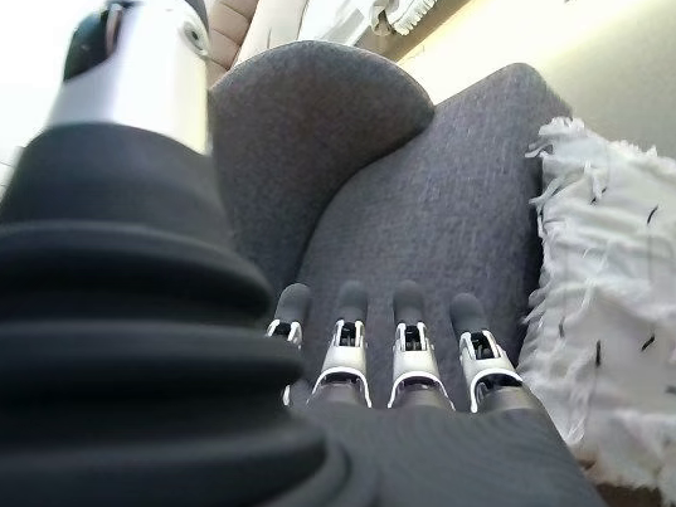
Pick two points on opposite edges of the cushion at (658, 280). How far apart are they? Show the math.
Physical size ≈ 34.0 cm
Opposite edges: (658, 156), (658, 490)
Apparent size = 490 − 156 = 334 px
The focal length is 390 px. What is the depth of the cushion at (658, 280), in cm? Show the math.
Distance = focal length × physical size / apparent size = 390 × 34.0 / 334 = 39.7 cm
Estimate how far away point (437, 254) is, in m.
0.521
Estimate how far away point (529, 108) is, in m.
0.553
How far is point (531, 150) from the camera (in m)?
0.528
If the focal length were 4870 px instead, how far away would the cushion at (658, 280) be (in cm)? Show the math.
Distance = focal length × physical size / apparent size = 4870 × 34.0 / 334 = 495.7 cm
